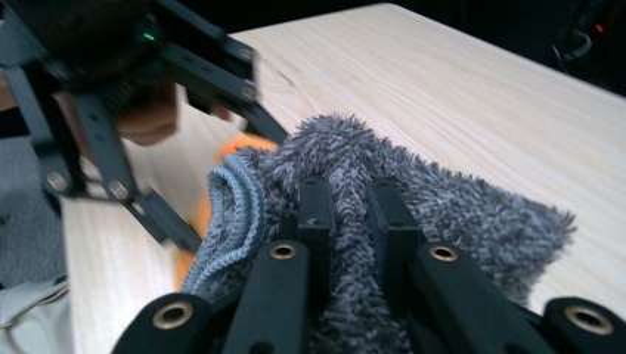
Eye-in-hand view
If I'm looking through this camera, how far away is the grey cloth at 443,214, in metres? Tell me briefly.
Approximately 0.096 metres.
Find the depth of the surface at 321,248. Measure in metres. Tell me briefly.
0.076 metres, roughly.
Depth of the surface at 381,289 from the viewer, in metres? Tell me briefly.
Estimated at 0.081 metres.
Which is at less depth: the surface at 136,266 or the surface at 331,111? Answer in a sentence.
The nearer one is the surface at 136,266.
